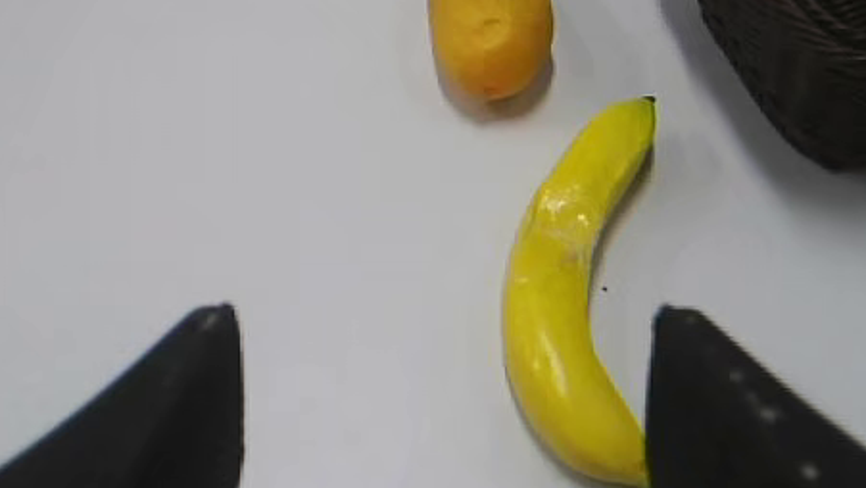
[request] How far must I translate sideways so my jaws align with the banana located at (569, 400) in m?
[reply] 0.048 to the right
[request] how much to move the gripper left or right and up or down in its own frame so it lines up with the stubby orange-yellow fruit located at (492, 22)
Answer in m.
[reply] 0.027 to the right, 0.040 down
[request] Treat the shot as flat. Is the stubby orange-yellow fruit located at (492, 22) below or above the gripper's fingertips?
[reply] above
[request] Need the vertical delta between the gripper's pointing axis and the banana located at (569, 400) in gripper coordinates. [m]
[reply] 0.140 down
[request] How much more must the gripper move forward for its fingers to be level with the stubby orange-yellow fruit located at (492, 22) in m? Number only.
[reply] 0.340
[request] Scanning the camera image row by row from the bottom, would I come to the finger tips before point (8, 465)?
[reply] no
